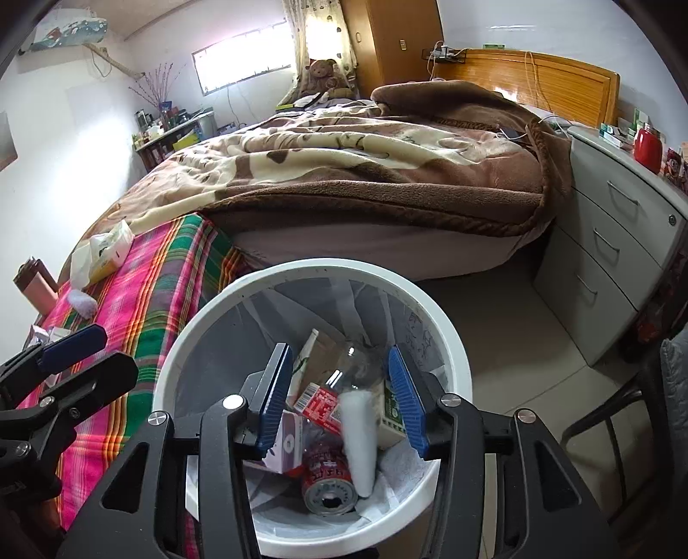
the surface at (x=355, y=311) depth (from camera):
10.1 inches
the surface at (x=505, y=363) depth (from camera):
24.2 inches
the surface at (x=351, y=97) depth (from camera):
77.0 inches
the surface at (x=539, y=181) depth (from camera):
17.7 inches
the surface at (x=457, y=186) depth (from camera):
17.8 inches
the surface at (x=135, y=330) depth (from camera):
9.1 inches
